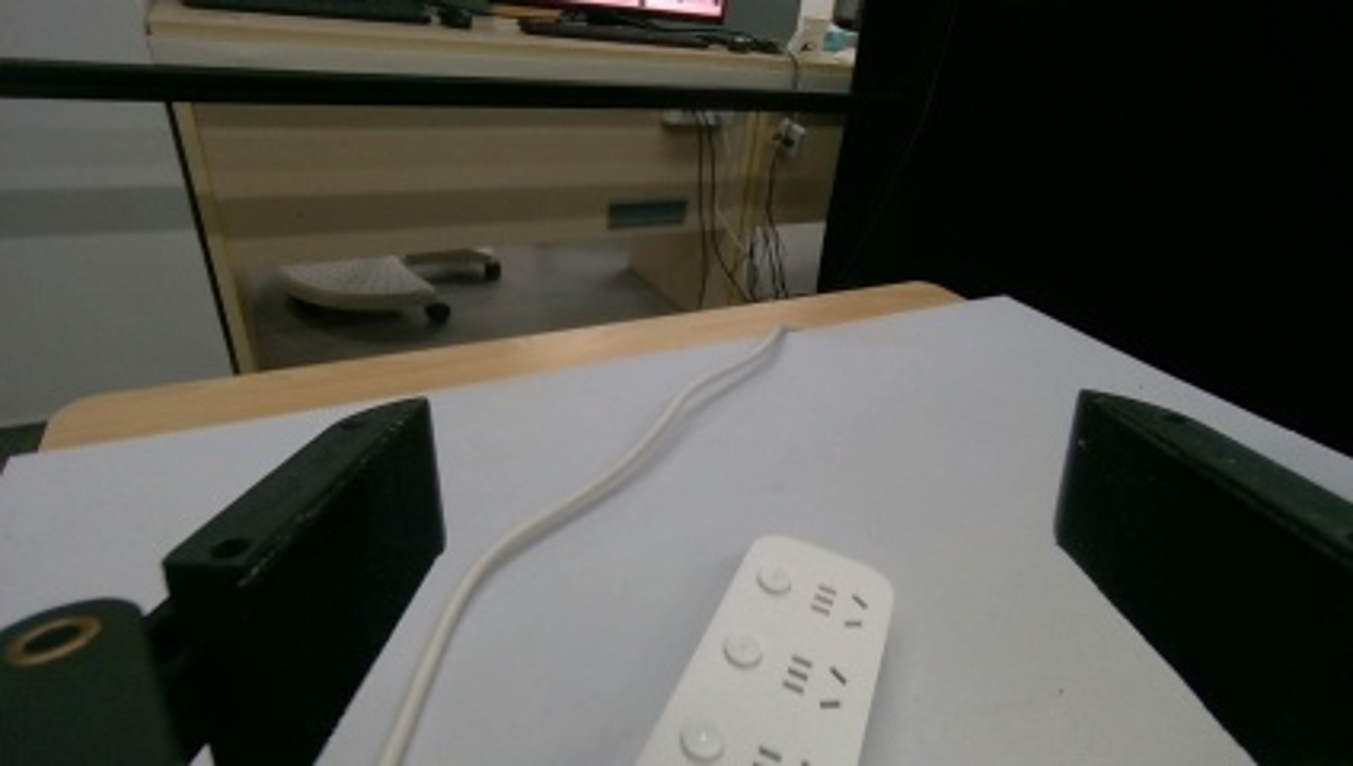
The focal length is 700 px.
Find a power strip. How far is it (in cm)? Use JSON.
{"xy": [773, 697], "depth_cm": 25.3}
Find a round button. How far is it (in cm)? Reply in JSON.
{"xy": [738, 646], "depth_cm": 26.9}
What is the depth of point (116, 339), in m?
1.235
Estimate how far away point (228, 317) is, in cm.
131.4
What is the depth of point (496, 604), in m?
0.315
